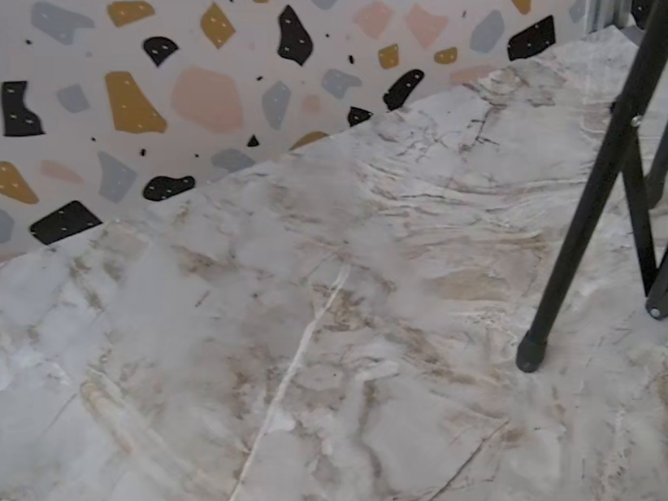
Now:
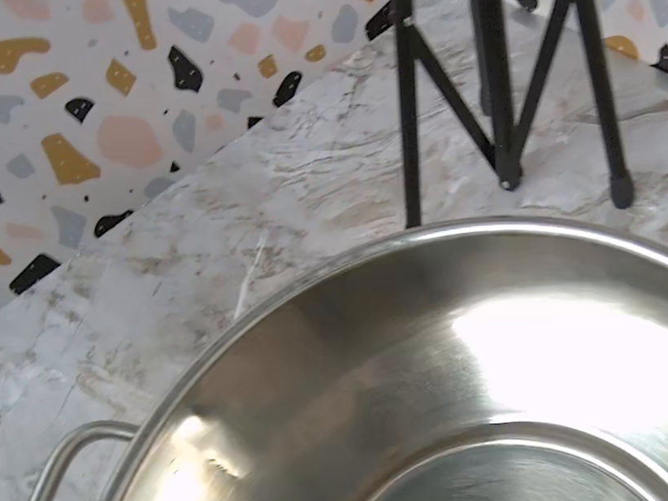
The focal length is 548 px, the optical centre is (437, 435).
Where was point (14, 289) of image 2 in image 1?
[34, 233]
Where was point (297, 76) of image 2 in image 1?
[418, 75]
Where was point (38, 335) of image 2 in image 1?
[48, 310]
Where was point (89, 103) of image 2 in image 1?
[173, 46]
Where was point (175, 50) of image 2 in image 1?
[289, 10]
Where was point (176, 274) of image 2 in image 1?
[229, 287]
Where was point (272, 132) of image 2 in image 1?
[378, 141]
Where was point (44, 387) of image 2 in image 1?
[39, 383]
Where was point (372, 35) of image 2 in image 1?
[515, 54]
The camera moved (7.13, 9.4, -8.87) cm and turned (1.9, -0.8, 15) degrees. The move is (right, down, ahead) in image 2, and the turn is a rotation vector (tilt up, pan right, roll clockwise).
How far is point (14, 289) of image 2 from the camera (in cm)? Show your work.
Match in image 1: (34, 233)
Lens distortion: small, but non-square pixels can throw off triangulation
Estimated depth ≈ 61.0 cm
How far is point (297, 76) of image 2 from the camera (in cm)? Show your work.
Match in image 1: (418, 75)
Lens distortion: small, but non-square pixels can throw off triangulation
Estimated depth ≈ 65.2 cm
